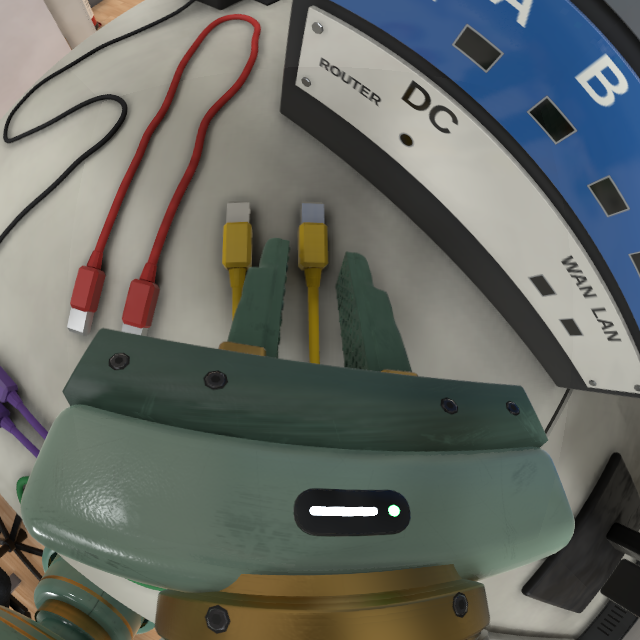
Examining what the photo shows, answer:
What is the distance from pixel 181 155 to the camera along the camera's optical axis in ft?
0.536

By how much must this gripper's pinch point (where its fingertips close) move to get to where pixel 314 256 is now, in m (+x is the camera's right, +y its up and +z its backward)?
(0.000, 0.005, -0.010)

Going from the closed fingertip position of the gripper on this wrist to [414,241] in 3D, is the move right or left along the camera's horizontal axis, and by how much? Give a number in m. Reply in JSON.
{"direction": "right", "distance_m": 0.060}

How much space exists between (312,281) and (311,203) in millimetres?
43

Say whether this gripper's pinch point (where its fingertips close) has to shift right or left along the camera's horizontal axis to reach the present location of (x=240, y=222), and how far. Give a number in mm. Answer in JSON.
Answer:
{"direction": "left", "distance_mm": 38}

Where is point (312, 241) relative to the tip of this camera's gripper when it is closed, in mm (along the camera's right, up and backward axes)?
(-1, 13, -10)

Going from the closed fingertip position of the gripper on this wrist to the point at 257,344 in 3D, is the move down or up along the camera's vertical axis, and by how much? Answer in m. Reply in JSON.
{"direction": "down", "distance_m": 0.033}

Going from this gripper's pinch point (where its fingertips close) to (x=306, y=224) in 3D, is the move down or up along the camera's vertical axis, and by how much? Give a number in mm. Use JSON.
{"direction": "up", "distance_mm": 22}

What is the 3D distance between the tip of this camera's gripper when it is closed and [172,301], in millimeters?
78

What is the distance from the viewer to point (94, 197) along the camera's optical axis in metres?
0.153

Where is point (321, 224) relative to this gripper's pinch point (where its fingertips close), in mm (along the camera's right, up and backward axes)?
(4, 23, -12)

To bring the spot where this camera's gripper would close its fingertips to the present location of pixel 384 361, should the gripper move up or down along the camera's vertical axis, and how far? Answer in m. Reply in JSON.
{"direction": "down", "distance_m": 0.039}

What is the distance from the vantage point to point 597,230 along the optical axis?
0.278 ft

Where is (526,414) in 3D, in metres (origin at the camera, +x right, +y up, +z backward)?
(0.054, -0.025, -0.069)

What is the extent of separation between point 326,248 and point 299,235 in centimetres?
1.5

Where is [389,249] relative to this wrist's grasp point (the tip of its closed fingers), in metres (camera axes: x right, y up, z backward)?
(0.043, 0.014, -0.030)

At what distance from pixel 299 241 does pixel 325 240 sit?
13mm

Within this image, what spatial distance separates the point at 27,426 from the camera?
0.138 meters

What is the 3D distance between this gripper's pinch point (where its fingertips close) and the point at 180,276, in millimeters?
73

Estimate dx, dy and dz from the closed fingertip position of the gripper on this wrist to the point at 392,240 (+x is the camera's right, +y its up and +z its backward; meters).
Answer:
(0.045, 0.020, -0.031)
